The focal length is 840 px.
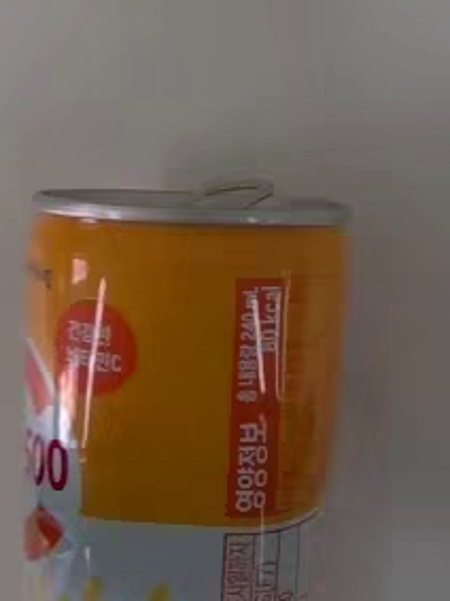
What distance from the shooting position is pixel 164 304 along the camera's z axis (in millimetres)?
115

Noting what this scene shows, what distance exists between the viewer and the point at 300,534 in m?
0.127

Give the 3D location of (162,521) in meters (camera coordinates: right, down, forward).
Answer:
(-0.009, 0.031, 0.121)

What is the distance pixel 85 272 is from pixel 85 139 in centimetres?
5.5

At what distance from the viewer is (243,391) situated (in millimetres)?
118

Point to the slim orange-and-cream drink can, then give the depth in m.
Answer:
(183,491), 0.120 m

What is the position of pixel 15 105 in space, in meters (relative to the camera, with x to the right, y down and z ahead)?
(-0.042, -0.039, 0.165)

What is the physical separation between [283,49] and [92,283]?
0.068m

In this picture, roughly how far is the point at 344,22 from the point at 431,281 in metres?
0.052

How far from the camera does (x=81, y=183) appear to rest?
0.166 meters

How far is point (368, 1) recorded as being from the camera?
15.4cm

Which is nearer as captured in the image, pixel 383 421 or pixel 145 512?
pixel 145 512

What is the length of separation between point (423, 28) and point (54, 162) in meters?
0.076

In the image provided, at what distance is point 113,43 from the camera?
16.0 centimetres

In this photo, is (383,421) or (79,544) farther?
(383,421)

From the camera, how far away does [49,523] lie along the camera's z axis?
0.418 ft

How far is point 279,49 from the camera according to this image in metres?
0.157
